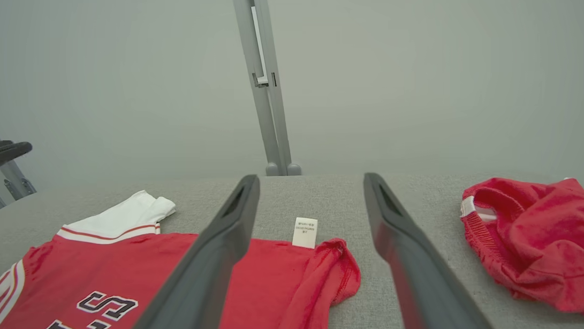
Input: what depth is pixel x=541, y=151 at
Give it in cm.
Output: 64.3 cm
Input: how far apart pixel x=93, y=21 and pixel x=147, y=251
Give it in cm.
Output: 69.8 cm
Input: Judging from the image, how far is pixel x=473, y=68 from pixel x=318, y=138 (cm)?
Output: 40.5 cm
